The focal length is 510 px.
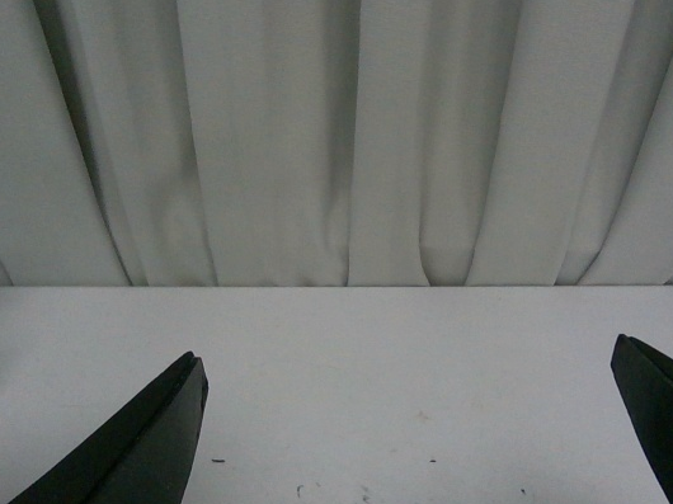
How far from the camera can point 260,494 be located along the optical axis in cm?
33.9

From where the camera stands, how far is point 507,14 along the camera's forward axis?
37.8 cm

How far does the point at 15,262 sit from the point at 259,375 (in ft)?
0.947

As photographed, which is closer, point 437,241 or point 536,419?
point 536,419

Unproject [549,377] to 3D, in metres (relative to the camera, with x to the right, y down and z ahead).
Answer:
(0.182, 0.108, 0.430)

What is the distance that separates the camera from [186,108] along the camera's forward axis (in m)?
0.423

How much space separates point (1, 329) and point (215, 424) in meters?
0.250

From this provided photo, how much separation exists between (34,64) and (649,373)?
0.446m

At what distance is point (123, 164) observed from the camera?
0.434 meters

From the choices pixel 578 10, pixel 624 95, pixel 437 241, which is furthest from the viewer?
pixel 437 241

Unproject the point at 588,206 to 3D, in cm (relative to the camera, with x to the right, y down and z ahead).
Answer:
(23.6, -4.3, 46.7)

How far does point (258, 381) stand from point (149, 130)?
0.231 m

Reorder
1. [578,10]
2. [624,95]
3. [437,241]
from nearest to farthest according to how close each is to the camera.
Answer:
[578,10] → [624,95] → [437,241]

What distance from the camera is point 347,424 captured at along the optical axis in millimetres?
389

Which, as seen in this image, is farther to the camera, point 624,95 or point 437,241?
point 437,241

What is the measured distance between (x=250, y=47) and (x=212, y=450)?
297mm

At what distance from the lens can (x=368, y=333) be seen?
0.479 m

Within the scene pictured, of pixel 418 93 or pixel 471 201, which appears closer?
pixel 418 93

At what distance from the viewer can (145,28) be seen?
38.0 centimetres

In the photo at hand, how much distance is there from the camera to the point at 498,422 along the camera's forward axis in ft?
1.278

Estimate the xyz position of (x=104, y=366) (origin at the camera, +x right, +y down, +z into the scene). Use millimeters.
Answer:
(-201, 99, 442)

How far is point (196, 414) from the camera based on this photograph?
9.9 centimetres

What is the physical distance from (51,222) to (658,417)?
516 mm
